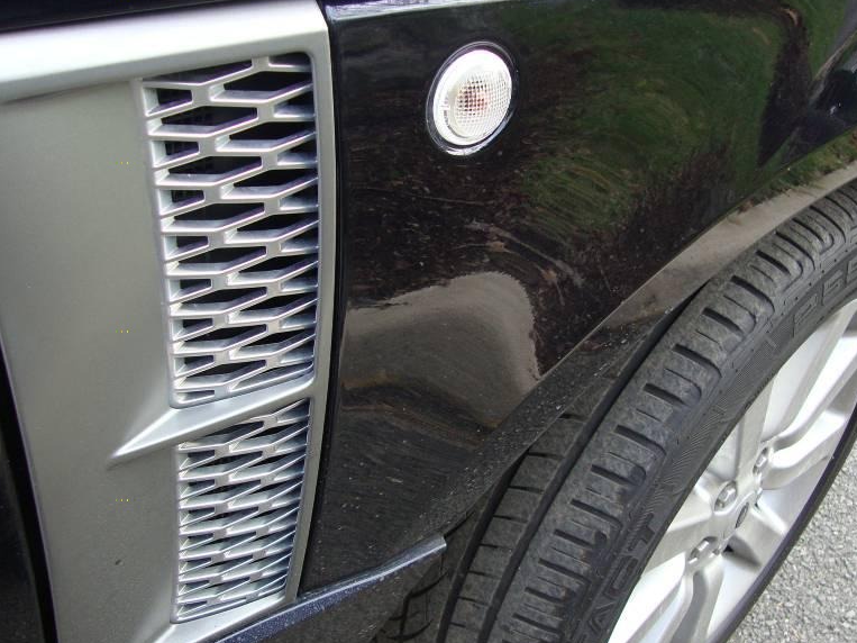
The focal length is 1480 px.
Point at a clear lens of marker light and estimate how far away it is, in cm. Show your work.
Location: (471, 98)
Endpoints: (452, 145), (491, 50)
Size in the image = √((491 − 452)² + (145 − 50)²) = 103 px
Actual size ≈ 6.8 cm
Depth = focal length × actual size / size in the image = 1480 × 6.8 / 103 = 97.7 cm
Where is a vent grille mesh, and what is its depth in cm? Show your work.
Location: (238, 223)
Endpoints: (235, 64), (238, 391)
Size in the image = √((238 − 235)² + (391 − 64)²) = 327 px
Actual size ≈ 20.8 cm
Depth = focal length × actual size / size in the image = 1480 × 20.8 / 327 = 94.1 cm
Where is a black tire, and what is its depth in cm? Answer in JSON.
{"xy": [627, 496], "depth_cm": 125.9}
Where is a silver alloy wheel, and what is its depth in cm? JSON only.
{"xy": [736, 515], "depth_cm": 153.4}
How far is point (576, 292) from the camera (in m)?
1.079
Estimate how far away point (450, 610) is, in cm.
131.9
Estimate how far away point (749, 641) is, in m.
1.746
